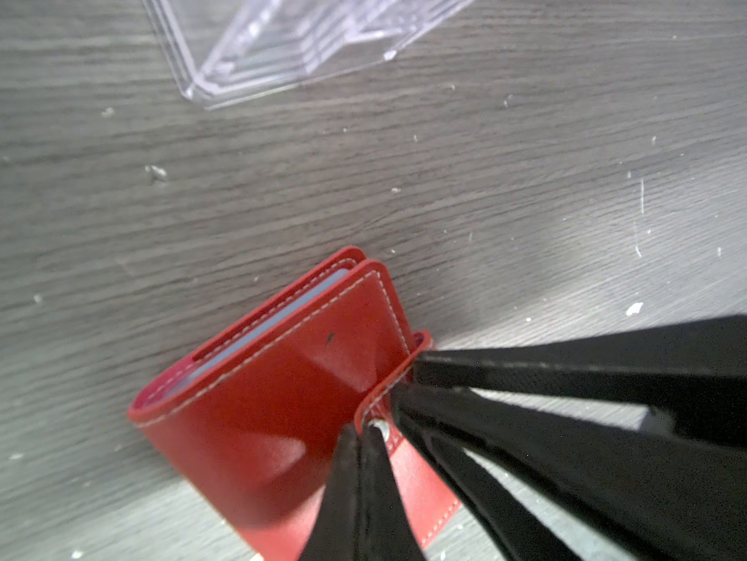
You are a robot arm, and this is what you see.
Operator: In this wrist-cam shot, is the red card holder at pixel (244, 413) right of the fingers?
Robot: no
